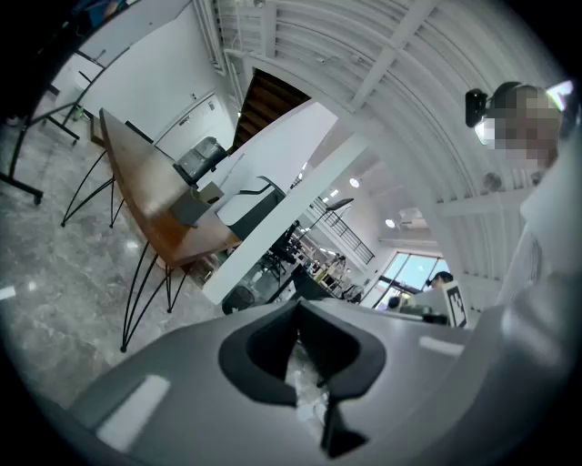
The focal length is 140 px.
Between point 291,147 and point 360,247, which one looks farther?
point 360,247

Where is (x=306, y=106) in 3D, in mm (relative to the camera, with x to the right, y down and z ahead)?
(192, -1721, 1480)

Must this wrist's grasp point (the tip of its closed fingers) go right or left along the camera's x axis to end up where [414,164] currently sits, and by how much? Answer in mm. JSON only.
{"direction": "right", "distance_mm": 1583}

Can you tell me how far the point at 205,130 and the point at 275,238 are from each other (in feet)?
13.40

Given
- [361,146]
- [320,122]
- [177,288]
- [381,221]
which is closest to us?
[177,288]

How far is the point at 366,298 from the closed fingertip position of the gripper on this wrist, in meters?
7.65

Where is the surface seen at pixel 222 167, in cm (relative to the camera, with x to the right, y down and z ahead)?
(-79.5, -74.5, 136.5)

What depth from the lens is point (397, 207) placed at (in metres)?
5.02

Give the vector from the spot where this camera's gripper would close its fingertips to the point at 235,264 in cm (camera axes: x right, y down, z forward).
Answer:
(-50.8, 22.4, 103.1)

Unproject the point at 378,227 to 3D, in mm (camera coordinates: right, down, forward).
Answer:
(4672, -267, 6762)

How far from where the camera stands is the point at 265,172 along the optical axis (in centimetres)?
220.1

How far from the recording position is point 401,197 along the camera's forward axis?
4.55 meters

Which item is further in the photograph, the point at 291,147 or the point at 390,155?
the point at 291,147

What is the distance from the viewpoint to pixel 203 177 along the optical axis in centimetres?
198.8

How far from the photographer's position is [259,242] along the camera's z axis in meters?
1.18

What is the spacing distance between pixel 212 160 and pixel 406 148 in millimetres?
3121

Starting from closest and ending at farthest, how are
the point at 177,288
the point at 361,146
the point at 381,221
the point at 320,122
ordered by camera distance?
the point at 177,288 < the point at 361,146 < the point at 320,122 < the point at 381,221

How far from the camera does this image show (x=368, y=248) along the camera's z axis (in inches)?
269.03

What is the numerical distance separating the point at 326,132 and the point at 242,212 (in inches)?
117.43

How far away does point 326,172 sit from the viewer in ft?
4.10

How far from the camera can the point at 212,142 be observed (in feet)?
6.95

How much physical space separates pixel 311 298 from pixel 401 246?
23.618 ft

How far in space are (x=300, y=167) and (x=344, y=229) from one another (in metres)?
4.24

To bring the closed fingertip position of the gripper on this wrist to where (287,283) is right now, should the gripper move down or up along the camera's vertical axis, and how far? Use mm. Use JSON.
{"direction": "down", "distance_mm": 458}

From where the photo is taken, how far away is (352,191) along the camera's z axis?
6.52 meters

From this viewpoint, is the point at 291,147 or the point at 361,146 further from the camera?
the point at 291,147

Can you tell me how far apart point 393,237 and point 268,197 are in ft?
22.82
